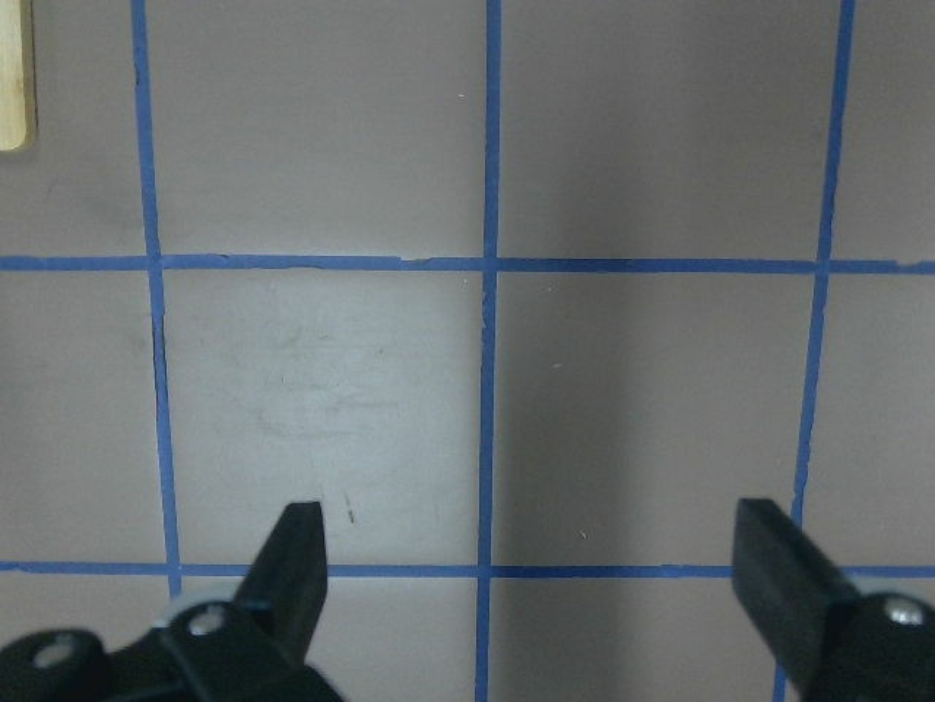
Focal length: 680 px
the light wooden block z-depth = 0.45 m
